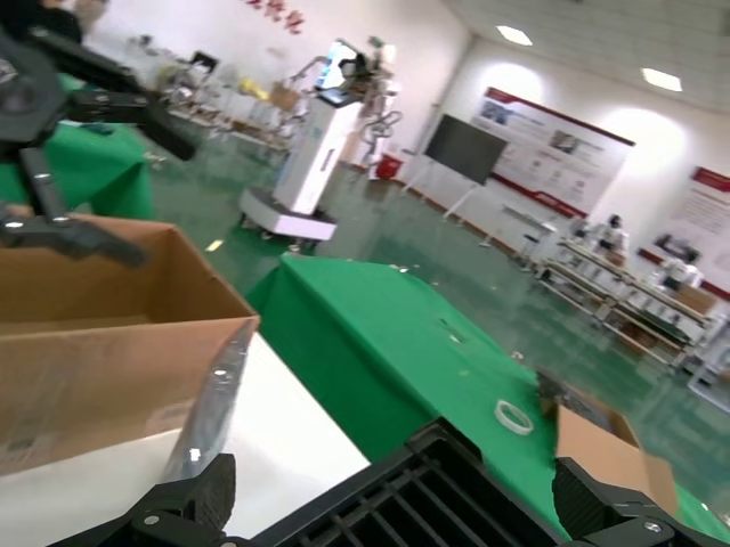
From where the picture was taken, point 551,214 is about 714 cm away.
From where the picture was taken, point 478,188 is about 775 cm away.
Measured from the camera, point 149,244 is 63 cm away.
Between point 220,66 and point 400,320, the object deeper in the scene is point 220,66.
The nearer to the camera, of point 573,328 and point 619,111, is point 573,328.
